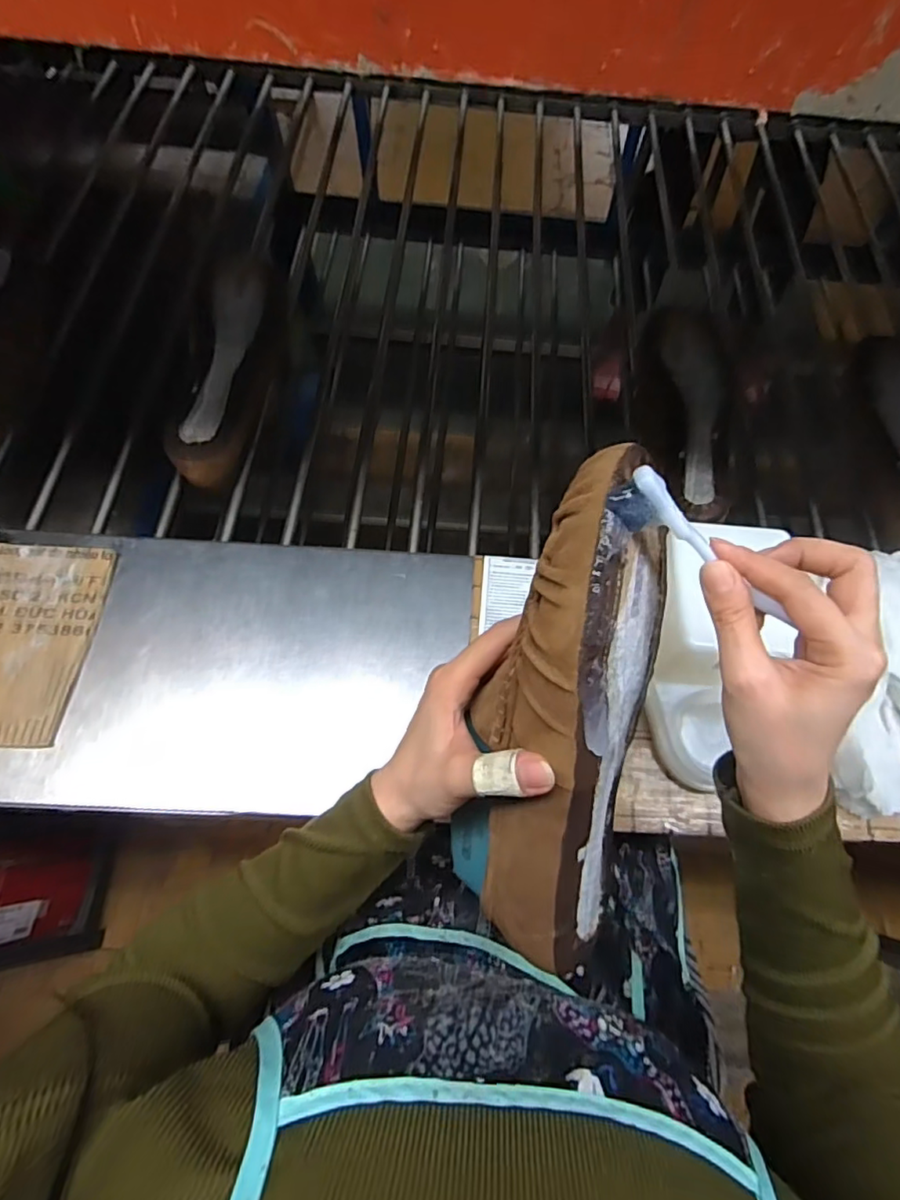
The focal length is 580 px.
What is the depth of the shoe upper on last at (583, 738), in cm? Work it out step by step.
Edges: (629, 444), (521, 957)
Actual size ≈ 26.5 cm
Apparent size = √((629 - 521)² + (957 - 444)²) = 524 px
Distance from the camera = focal length · actual size / apparent size = 580 · 26.5 / 524 = 29.3 cm
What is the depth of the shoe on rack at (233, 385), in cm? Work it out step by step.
Edges: (266, 257), (193, 487)
Actual size ≈ 26.2 cm
Apparent size = √((266 - 193)² + (487 - 257)²) = 241 px
Distance from the camera = focal length · actual size / apparent size = 580 · 26.2 / 241 = 63.1 cm
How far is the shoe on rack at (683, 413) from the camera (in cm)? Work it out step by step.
Edges: (697, 307), (688, 516)
Actual size ≈ 22.8 cm
Apparent size = √((697 - 688)² + (516 - 307)²) = 209 px
Distance from the camera = focal length · actual size / apparent size = 580 · 22.8 / 209 = 63.3 cm
